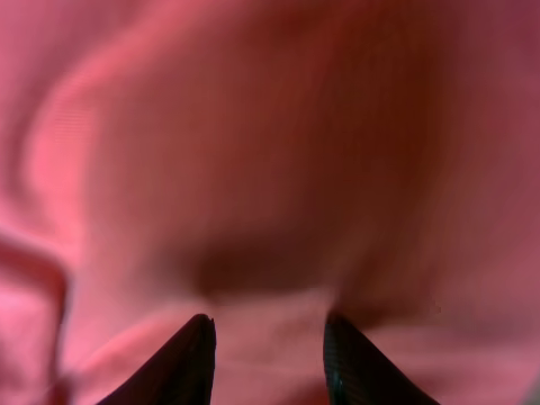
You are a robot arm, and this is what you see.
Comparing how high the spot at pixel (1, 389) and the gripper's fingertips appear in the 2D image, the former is lower.
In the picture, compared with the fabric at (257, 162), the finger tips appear lower.
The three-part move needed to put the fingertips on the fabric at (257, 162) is 0.00 metres left, 0.04 metres up and 0.02 metres forward.
